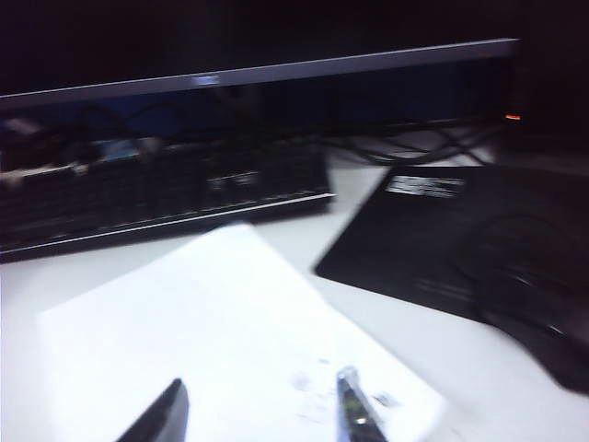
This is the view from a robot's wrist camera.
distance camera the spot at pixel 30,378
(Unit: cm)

It's about 32.4 cm away.

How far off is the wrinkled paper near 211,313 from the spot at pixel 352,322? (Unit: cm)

12.0 cm

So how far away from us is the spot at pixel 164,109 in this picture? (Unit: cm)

Around 60.5 cm.

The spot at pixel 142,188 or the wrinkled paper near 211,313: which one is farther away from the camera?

The spot at pixel 142,188 is the more distant one.

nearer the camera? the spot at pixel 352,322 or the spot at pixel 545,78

the spot at pixel 352,322

